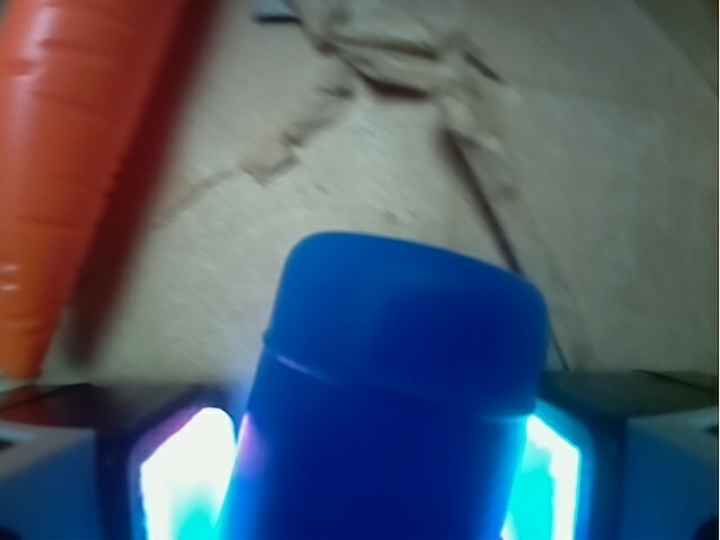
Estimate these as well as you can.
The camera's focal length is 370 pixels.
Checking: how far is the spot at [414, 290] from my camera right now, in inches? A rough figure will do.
Roughly 2 in.
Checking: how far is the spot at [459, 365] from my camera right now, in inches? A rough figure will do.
Roughly 2 in.
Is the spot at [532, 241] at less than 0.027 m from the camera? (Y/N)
N.
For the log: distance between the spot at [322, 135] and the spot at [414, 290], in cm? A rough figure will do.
Around 3 cm.
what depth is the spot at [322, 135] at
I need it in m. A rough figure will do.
Looks like 0.07 m.
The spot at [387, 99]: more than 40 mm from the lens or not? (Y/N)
Y.
